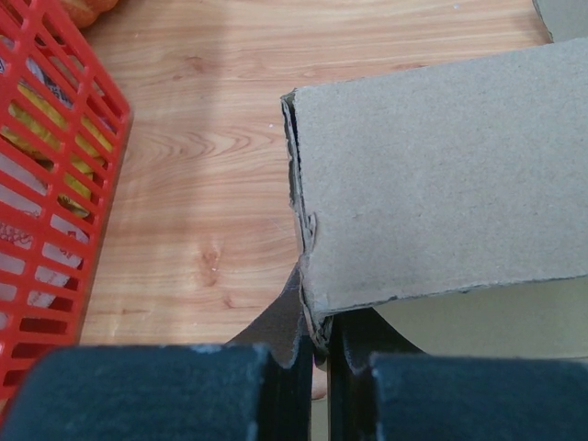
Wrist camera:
Q1. Give me the direct distance from the surface at (211, 248) to the surface at (573, 354). Roughly is fine.
A1. about 24 centimeters

Q2. Tell me how far into the scene the surface at (58, 77) sits, measured from the camera. Roughly is fine.
A2. about 25 centimeters

Q3. So how far away from us is the surface at (285, 34) in this picture? Roughly is fine.
A3. about 34 centimeters

Q4. Let me know whether the surface at (573, 354) is farther from the camera than 9 centimeters. True or false?
A4. true

Q5. What's the camera depth reading for the surface at (25, 113)? Roughly is fine.
A5. about 24 centimeters

